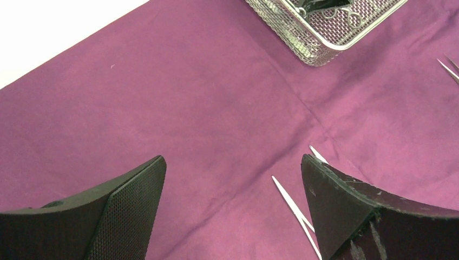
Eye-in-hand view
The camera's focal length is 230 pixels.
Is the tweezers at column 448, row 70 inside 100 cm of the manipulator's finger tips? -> Yes.
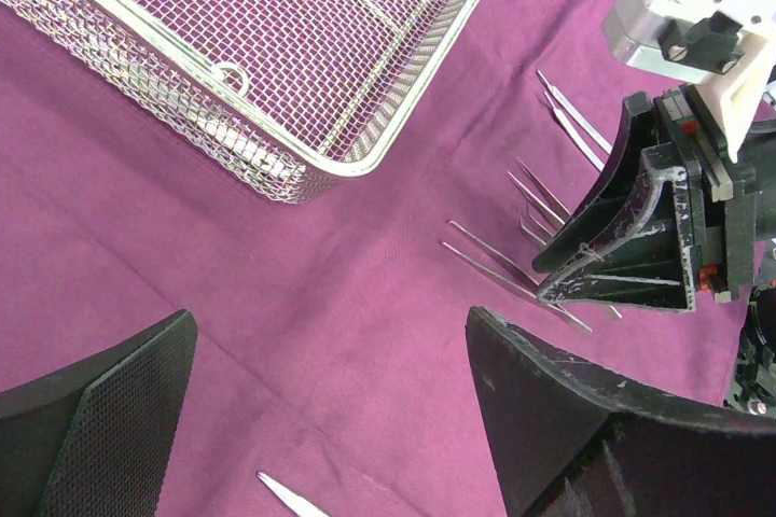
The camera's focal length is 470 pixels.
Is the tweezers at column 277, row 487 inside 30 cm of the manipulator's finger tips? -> Yes.
